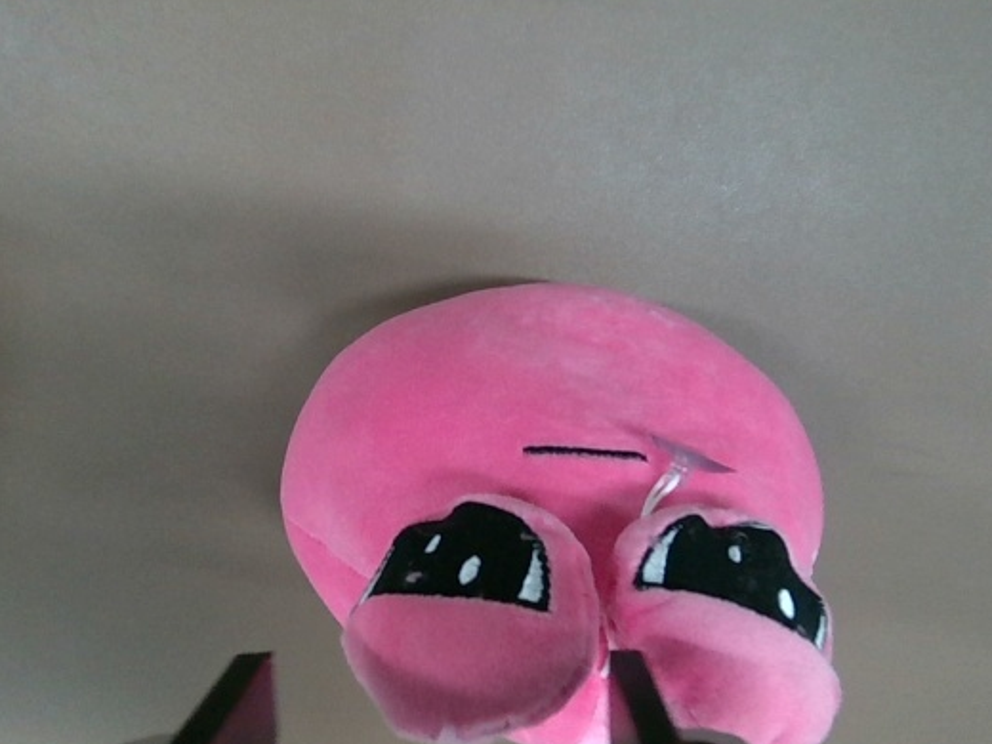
end effector approach offset of the toy (inches):
1.8
lateral correction for the toy (inches):
1.0 to the right
vertical aim offset for the toy, gripper frame (inches):
1.5 up
